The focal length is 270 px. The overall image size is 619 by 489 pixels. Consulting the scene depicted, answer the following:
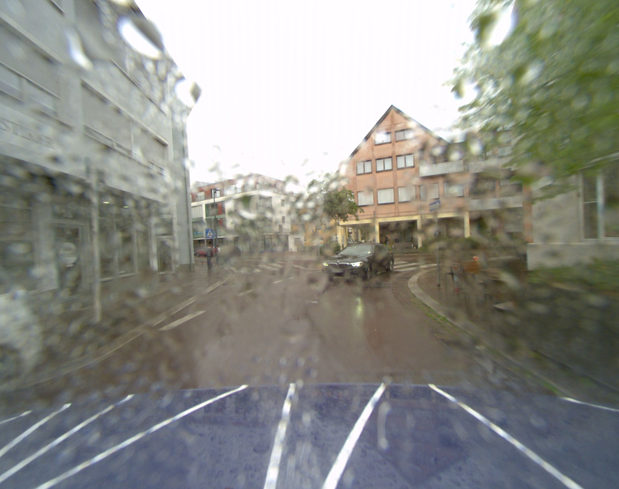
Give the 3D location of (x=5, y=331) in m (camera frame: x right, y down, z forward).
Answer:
(-2.86, 0.81, 2.35)

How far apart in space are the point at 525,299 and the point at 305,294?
6.23 meters

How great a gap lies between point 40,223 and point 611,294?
401 inches

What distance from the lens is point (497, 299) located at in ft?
13.1

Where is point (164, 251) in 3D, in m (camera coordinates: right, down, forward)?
(-10.00, 0.48, 17.86)

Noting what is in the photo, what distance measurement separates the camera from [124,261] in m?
10.3

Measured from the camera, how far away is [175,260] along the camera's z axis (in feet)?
50.7

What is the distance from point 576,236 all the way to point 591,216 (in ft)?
1.81

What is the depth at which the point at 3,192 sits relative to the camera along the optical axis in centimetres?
604

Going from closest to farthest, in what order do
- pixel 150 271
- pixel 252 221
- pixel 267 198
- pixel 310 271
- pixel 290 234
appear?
pixel 150 271 → pixel 310 271 → pixel 252 221 → pixel 267 198 → pixel 290 234

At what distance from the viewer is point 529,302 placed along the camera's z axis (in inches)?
133

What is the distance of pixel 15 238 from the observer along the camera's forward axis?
20.0ft

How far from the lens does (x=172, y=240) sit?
15.5m

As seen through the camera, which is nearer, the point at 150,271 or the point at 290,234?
the point at 150,271

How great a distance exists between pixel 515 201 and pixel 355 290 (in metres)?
23.6

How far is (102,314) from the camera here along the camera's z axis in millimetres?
6681

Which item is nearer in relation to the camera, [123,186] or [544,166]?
[544,166]

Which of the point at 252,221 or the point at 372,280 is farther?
the point at 252,221

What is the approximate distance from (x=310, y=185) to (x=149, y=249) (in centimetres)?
1163

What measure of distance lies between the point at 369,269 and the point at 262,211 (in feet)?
107

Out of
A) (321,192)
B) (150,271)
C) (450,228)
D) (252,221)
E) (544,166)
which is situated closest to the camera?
(544,166)

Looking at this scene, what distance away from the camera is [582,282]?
3273 millimetres

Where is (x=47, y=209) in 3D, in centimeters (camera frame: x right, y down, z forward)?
(-675, -89, 655)
